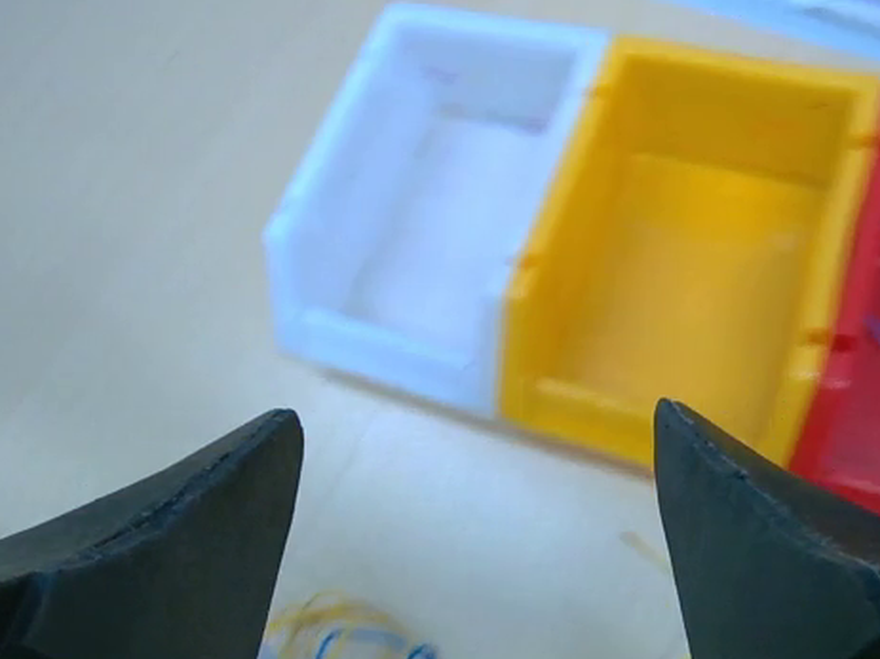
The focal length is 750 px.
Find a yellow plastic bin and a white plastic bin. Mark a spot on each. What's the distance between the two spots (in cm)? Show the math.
Yellow plastic bin: at (681, 266), depth ≈ 37.4 cm
White plastic bin: at (403, 219), depth ≈ 42.0 cm
Offset across the image ≈ 14.7 cm
Depth offset = 42.0 - 37.4 = 4.6 cm
Total distance = sqrt(offset across the image^2 + depth offset^2) = sqrt(14.7^2 + 4.6^2) = 15.4 cm
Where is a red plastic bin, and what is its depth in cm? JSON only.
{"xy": [875, 443], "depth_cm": 32.3}
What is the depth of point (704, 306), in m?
0.364
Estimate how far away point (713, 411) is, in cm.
34.5
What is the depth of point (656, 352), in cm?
36.1
